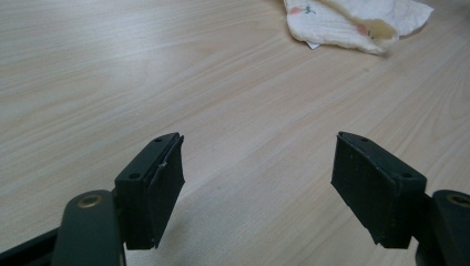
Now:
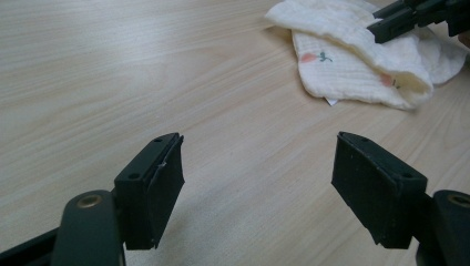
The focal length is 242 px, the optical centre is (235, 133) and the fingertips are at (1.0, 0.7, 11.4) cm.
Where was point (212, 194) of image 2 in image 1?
[205, 191]
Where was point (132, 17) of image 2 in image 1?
[113, 13]
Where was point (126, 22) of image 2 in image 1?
[107, 18]
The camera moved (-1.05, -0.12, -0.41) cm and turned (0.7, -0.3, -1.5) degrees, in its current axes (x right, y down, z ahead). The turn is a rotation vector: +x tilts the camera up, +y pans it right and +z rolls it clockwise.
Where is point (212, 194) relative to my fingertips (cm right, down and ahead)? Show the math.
In image 1: (205, 191)
Lens distortion: small
Corrected for the turn = (205, 191) rotated by (-0.7, 0.3, 1.5) degrees = (205, 193)
Shift in x = 205 - 212 = -7 px, too small to triangulate
Depth by eye ≈ 13.9 cm
Right of the camera = (x - centre x) · depth / focal length = (212 - 235) · 13.9 / 242 = -1.3 cm
Down from the camera = (y - centre y) · depth / focal length = (194 - 133) · 13.9 / 242 = 3.5 cm
From the fingertips = (right, down, depth) - fingertips = (-1.3, 3.5, 13.9) - (1.0, 0.7, 11.4) = (-2.3, 2.8, 2.5) cm
If I closed now, would that point be between the fingertips? no
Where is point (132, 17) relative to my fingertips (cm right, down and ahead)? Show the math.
In image 1: (113, 13)
Lens distortion: small
Corrected for the turn = (113, 13) rotated by (-0.7, 0.3, 1.5) degrees = (118, 14)
Shift in x = 118 - 132 = -14 px
Pixels from centre = 118 - 235 = -117 px
Depth = (focal length · move right - pixels from centre · move ahead) / shift = (242 · (-1.05) - (-117) · (-0.41)) / (-14) = (-254.1 - 47.97) / (-14) = -302.07 / (-14) = 21.6 cm
Right of the camera ≈ -9.3 cm
Down from the camera ≈ -10.5 cm
From the fingertips = (right, down, depth) - fingertips = (-9.3, -10.5, 21.6) - (1.0, 0.7, 11.4) = (-10.3, -11.2, 10.2) cm
If I closed now, would that point be between the fingertips? no
